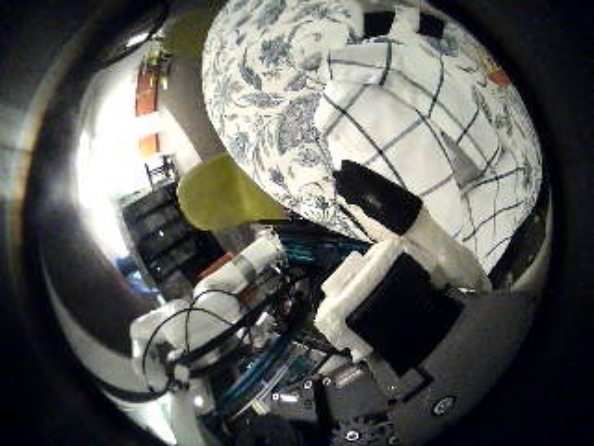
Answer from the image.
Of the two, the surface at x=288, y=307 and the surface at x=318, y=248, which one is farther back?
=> the surface at x=288, y=307
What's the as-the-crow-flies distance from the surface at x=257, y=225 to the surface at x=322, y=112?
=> 48.5 cm
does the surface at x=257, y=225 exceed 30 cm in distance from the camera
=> yes
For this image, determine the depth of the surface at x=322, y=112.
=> 13.4 cm
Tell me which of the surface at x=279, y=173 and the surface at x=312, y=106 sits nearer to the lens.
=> the surface at x=312, y=106
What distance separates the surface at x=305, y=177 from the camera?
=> 25.6 cm
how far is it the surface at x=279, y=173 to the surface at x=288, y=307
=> 52.8 cm
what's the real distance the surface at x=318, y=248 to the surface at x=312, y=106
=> 35.0 cm
